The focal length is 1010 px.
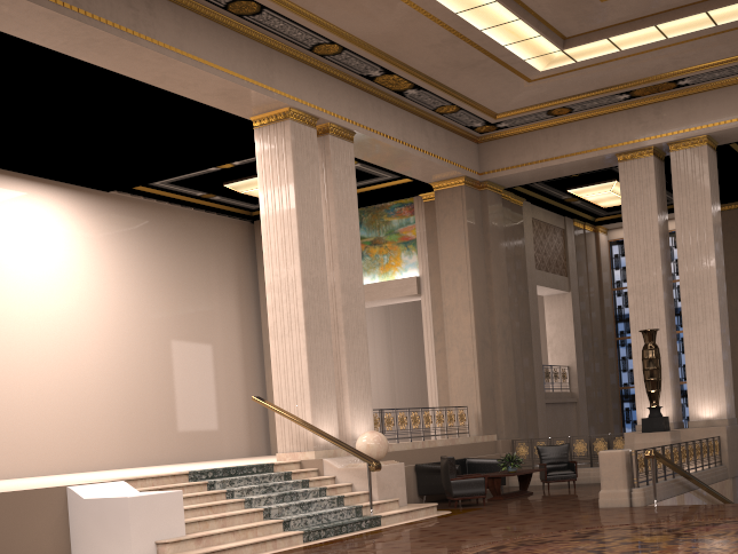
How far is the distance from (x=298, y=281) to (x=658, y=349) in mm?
6649

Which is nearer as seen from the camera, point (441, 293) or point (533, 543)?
point (533, 543)

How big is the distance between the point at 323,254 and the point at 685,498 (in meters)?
6.90

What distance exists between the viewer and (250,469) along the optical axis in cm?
1436

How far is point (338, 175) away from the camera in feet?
55.8

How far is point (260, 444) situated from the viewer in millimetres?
23003

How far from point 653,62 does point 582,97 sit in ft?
5.74

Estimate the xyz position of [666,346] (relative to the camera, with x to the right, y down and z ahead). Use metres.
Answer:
(5.65, 1.29, 18.91)

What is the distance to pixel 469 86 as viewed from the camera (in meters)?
18.5

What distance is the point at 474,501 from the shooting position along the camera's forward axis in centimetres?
1684

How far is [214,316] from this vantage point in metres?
22.4

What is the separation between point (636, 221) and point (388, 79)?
559 cm

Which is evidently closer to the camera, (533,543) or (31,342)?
(533,543)

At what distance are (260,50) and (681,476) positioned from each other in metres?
9.10

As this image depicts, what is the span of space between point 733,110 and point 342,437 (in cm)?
929

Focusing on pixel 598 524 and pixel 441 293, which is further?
pixel 441 293

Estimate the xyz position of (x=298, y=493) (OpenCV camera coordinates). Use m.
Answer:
(-0.99, 2.97, 13.72)

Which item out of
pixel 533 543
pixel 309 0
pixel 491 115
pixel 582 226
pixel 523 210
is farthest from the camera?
pixel 582 226

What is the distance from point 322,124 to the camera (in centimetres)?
1697

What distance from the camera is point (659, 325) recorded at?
1903cm

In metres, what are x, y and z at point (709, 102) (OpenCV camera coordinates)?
(6.25, -3.17, 18.81)

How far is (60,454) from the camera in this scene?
1832 cm

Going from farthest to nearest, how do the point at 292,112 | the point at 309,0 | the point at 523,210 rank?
the point at 523,210 > the point at 292,112 > the point at 309,0
